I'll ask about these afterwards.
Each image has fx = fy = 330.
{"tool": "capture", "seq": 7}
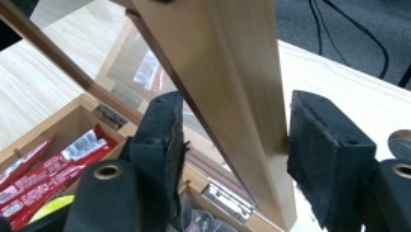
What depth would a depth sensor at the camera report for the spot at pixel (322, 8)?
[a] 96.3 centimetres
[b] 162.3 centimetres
b
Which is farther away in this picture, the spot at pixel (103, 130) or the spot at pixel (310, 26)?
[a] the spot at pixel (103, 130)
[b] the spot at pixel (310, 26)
b
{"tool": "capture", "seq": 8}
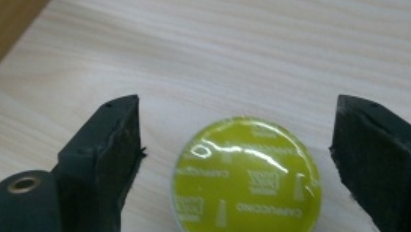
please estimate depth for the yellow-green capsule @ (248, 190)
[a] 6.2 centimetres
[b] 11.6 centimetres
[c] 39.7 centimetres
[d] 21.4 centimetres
b
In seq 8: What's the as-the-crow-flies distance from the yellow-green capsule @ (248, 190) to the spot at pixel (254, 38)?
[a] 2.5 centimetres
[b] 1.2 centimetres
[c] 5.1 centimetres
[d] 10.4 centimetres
d
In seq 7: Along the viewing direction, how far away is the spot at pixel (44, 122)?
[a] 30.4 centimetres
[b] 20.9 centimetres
a
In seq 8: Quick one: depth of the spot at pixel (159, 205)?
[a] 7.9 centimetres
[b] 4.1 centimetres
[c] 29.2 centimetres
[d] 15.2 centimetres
d
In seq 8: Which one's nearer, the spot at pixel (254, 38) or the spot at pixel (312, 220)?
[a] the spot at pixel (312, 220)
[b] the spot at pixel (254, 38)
a
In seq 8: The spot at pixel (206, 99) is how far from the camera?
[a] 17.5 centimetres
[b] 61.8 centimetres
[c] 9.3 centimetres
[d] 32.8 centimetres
a
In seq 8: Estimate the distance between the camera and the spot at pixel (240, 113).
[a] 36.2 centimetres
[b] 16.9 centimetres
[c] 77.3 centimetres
b
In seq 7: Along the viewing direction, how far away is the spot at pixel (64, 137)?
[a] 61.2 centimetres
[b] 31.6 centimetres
b
